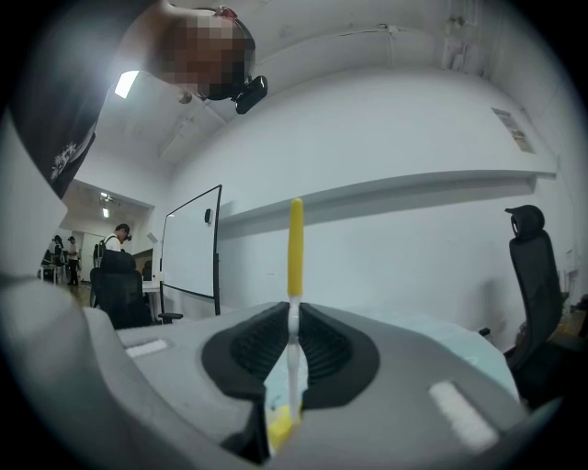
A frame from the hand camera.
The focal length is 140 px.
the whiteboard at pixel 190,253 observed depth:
109.3cm
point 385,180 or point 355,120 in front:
point 385,180
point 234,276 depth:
121.2cm
